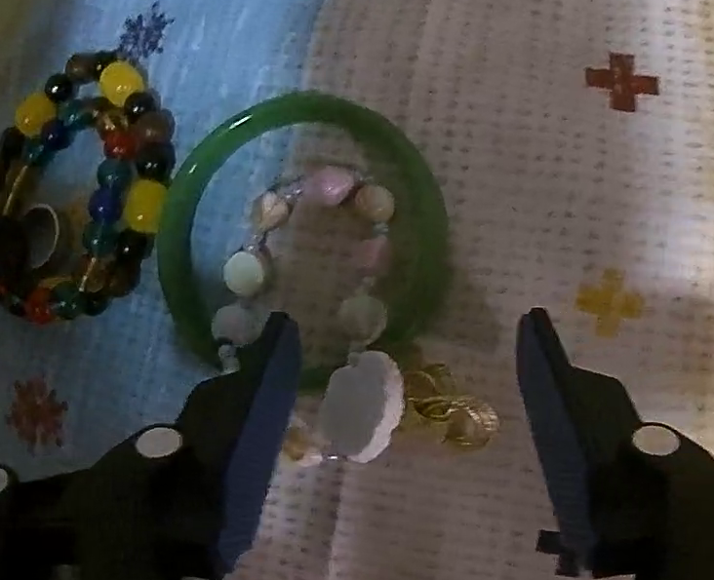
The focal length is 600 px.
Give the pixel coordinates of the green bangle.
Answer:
[302,111]

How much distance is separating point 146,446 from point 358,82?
107 mm

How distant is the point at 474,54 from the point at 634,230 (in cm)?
6.1

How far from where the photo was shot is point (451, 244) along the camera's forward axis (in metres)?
0.139

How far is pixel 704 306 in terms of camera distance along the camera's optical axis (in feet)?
0.415

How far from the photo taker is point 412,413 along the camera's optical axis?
0.135m

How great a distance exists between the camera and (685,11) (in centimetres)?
13.7

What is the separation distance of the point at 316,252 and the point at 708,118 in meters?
0.107

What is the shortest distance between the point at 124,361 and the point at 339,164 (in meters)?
0.077

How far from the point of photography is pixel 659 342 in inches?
5.02

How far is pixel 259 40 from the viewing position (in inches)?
6.18

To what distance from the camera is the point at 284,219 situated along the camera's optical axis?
0.485 ft

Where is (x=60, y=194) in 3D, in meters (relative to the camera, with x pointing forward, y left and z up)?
(0.163, 0.089, 0.025)

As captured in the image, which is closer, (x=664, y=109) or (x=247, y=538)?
(x=247, y=538)

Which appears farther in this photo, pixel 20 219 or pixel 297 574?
pixel 20 219

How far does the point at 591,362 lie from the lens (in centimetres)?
13.0

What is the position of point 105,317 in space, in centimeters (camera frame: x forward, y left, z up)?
(15.4, 6.8, -0.9)
